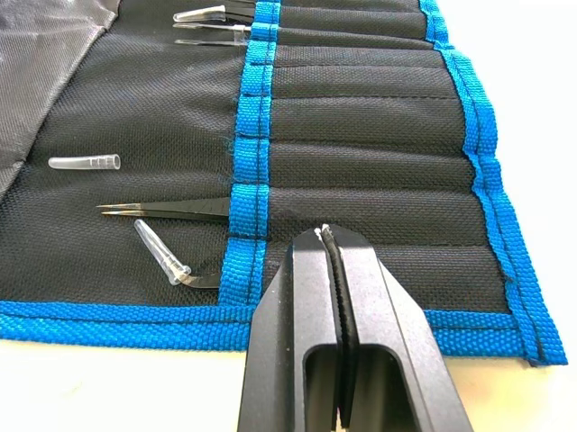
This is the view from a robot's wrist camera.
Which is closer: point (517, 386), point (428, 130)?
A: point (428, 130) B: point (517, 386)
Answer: B
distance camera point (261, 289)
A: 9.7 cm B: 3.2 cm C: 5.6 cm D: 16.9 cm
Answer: A
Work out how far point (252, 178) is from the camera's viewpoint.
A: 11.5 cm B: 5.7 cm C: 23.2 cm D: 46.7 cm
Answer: A
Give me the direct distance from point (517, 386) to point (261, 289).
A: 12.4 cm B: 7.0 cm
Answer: B
